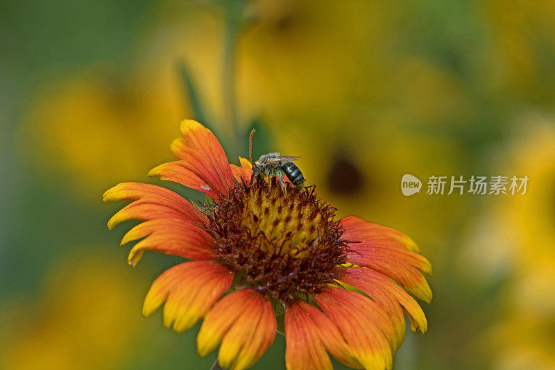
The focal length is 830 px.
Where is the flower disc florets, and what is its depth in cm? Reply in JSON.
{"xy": [277, 239], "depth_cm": 13.8}
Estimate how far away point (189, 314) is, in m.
0.12
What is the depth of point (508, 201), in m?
0.22
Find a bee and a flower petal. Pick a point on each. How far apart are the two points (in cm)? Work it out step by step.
Bee: at (276, 167), depth: about 15.2 cm
Flower petal: at (150, 204), depth: about 13.5 cm
Gap in the image plane: about 2.2 cm
Depth gap = 15.2 - 13.5 = 1.7 cm
Straight-line distance = sqrt(gap in the image plane^2 + depth gap^2) = sqrt(2.2^2 + 1.7^2) = 2.8 cm
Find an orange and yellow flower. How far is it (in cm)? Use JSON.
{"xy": [270, 264], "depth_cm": 13.5}
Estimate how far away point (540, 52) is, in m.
0.20
